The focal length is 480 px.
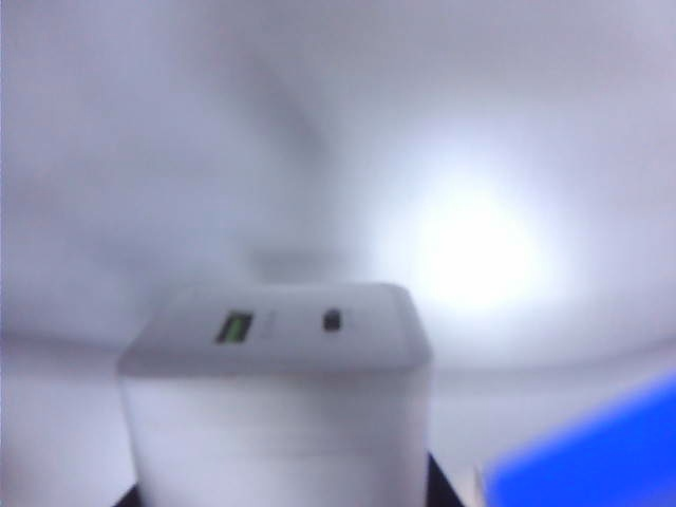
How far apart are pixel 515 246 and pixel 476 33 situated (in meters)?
0.054

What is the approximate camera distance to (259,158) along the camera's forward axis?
109mm

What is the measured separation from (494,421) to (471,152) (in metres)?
0.101

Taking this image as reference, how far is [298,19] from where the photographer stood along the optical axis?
0.093 metres

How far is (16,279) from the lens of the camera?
126 mm

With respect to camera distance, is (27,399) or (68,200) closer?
(68,200)

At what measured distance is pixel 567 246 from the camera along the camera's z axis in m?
0.125

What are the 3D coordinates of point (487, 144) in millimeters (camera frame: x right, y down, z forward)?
(32, -25, 109)

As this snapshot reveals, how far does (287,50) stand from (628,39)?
0.225ft

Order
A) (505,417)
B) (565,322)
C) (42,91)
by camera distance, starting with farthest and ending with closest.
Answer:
1. (505,417)
2. (565,322)
3. (42,91)

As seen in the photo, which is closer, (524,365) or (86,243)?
(86,243)

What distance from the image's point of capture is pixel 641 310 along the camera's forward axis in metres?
0.139

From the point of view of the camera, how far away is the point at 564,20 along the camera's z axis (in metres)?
0.094

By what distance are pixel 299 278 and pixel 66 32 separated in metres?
0.074

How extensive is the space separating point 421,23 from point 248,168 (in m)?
0.048

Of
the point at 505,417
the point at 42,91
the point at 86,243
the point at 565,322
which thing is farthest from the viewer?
the point at 505,417

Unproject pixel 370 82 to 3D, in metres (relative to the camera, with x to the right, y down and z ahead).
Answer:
(0.005, -0.036, 0.100)

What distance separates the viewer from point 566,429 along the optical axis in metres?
0.168

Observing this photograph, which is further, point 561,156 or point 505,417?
point 505,417

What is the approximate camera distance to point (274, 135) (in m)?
0.106

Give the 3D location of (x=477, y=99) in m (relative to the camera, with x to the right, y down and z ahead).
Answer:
(0.028, -0.033, 0.103)

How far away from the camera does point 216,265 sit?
0.411ft
